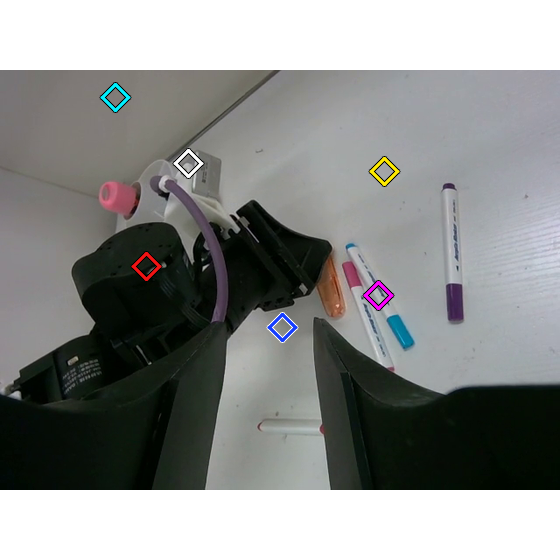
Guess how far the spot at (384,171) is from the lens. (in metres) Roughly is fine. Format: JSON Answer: {"estimate_m": 0.37}
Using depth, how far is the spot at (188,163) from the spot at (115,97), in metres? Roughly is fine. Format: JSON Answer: {"estimate_m": 0.44}
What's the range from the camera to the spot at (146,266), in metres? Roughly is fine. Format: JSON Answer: {"estimate_m": 0.21}
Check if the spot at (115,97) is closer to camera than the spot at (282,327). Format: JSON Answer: {"estimate": false}
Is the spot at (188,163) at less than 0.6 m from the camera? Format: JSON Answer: {"estimate": true}
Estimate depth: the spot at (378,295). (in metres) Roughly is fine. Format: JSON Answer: {"estimate_m": 0.34}
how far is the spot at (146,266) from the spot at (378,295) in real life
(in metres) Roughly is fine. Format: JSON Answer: {"estimate_m": 0.22}
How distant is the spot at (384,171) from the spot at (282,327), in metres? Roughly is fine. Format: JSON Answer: {"estimate_m": 0.21}
